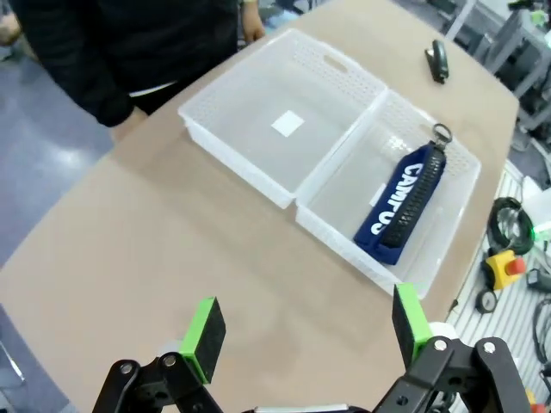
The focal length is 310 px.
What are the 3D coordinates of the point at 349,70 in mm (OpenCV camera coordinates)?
(132, -256, 515)

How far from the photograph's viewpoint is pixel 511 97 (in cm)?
68.6

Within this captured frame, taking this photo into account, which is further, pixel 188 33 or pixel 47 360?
pixel 188 33

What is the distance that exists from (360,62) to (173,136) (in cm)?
42.7

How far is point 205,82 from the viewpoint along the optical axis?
54.0 cm

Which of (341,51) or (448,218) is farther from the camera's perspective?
(341,51)

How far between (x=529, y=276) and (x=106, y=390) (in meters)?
0.911

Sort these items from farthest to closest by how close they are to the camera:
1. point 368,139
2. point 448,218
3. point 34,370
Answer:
point 34,370 → point 368,139 → point 448,218

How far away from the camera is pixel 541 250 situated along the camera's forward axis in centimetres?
63.7

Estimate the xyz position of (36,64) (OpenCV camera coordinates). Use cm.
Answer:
(-178.8, -110.0, 163.9)

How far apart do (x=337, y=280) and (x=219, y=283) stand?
0.170 m

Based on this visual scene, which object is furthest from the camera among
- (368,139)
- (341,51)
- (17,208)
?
(17,208)

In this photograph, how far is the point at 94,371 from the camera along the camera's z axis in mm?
344

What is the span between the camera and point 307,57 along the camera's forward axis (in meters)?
0.547

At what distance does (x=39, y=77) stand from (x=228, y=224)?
7.189 ft

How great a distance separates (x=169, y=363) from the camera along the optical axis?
0.095m

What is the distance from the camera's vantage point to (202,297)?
40.7 centimetres

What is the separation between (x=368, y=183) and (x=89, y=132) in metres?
1.601

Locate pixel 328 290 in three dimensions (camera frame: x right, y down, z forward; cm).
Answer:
(7.5, 11.3, 43.3)

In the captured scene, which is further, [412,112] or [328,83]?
[328,83]

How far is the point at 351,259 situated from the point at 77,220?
16.60 inches

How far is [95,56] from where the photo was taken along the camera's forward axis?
40.3cm

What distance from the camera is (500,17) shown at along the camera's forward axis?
7.891ft
